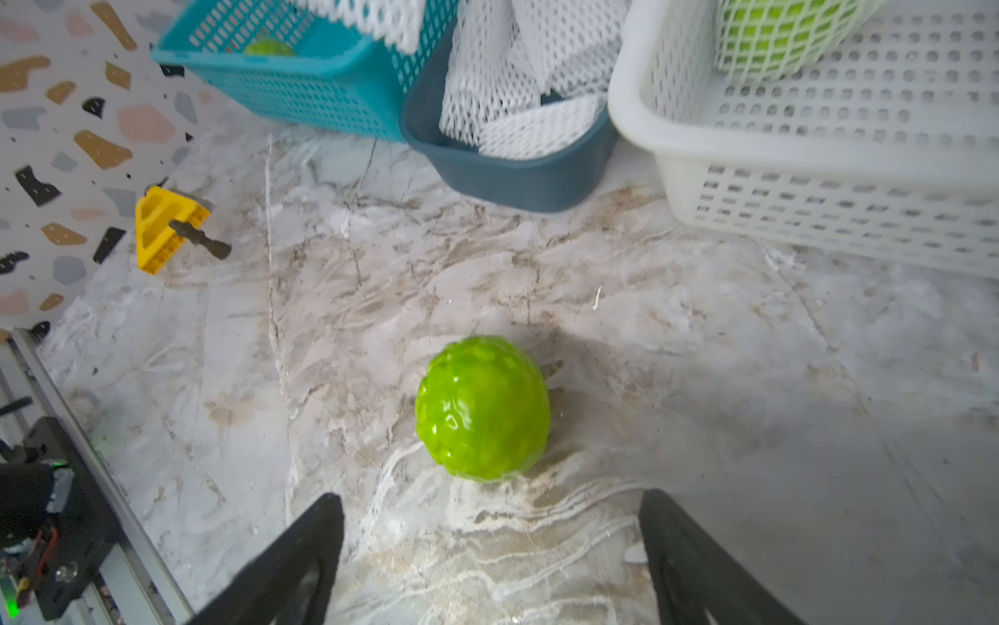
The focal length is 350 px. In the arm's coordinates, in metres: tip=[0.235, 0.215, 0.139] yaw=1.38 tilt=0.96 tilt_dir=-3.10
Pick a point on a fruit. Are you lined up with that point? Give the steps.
Fruit: at (484, 415)
Going straight down, the gripper lands at: (562, 503)
Error right in the picture: about -0.024 m
Error up in the picture: about 0.035 m
Picture right, in the arm's axes = (cos(yaw), sin(yaw)) = (cos(1.38), sin(1.38)) = (0.190, 0.982)
Picture up, in the arm's axes = (-sin(yaw), cos(yaw)) = (-0.982, 0.190)
Move = error right * picture right + error up * picture up = -0.024 * (0.190, 0.982) + 0.035 * (-0.982, 0.190) = (-0.039, -0.017) m
Target = tip + move = (0.235, 0.215) + (-0.039, -0.017) = (0.196, 0.198) m
Length of the move = sqrt((-0.039)^2 + (-0.017)^2) = 0.043 m
Lined up (within 0.02 m)? 0.043 >= 0.02, so no
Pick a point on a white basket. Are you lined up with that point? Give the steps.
White basket: at (848, 157)
Going straight down, the gripper lands at: (562, 503)
Error right in the picture: about 0.121 m
Error up in the picture: about 0.099 m
Picture right, in the arm's axes = (cos(yaw), sin(yaw)) = (cos(1.38), sin(1.38)) = (0.190, 0.982)
Picture up, in the arm's axes = (-sin(yaw), cos(yaw)) = (-0.982, 0.190)
Move = error right * picture right + error up * picture up = 0.121 * (0.190, 0.982) + 0.099 * (-0.982, 0.190) = (-0.074, 0.138) m
Target = tip + move = (0.235, 0.215) + (-0.074, 0.138) = (0.161, 0.353) m
Length of the move = sqrt((-0.074)^2 + 0.138^2) = 0.157 m
Lined up (within 0.02 m)? 0.157 >= 0.02, so no
